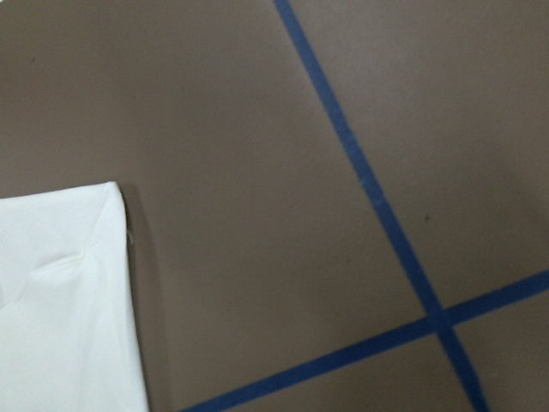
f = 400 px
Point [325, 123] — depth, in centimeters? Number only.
26.9
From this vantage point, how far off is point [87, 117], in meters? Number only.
0.328
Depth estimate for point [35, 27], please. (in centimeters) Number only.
36.0
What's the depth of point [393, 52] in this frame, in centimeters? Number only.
26.2
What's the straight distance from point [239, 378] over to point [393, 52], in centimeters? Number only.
23.7
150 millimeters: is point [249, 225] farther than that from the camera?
Yes
